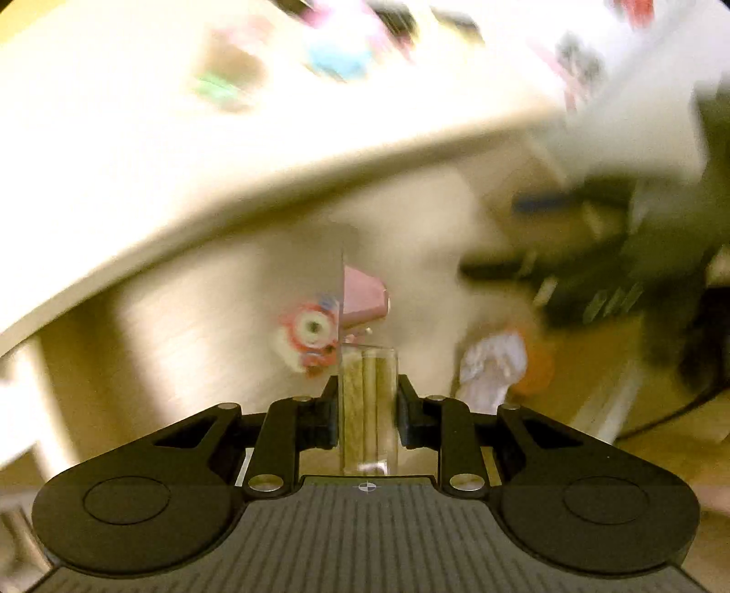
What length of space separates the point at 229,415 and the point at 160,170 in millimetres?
112

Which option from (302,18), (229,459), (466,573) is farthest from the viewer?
(302,18)

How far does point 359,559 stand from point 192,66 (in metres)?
0.232

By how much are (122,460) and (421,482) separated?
67 mm

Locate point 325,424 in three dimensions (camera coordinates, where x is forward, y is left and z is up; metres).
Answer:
(0.097, 0.014, -0.036)

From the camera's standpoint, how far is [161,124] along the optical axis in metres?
0.127

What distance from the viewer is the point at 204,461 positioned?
0.062 meters

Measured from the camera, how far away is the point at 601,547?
0.036m

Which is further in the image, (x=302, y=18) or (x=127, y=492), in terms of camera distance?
(x=302, y=18)

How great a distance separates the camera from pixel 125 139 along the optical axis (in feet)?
0.388

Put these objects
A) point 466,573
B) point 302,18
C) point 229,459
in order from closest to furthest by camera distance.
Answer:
point 466,573, point 229,459, point 302,18

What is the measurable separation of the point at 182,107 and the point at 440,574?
20.3cm

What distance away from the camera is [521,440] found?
72 mm

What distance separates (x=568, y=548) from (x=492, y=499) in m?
0.020

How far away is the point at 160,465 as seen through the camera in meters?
0.057

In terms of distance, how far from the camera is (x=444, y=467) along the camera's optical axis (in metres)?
0.066

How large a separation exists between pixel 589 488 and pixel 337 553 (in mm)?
50

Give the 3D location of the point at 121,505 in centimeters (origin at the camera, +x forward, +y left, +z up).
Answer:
(4.2, 4.8, -3.8)

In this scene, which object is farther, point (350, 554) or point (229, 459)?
point (229, 459)

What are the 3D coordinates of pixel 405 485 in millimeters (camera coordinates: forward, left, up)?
(61, -7, -36)

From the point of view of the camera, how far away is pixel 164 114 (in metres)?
0.129

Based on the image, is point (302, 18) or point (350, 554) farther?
point (302, 18)

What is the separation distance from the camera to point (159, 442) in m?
0.068
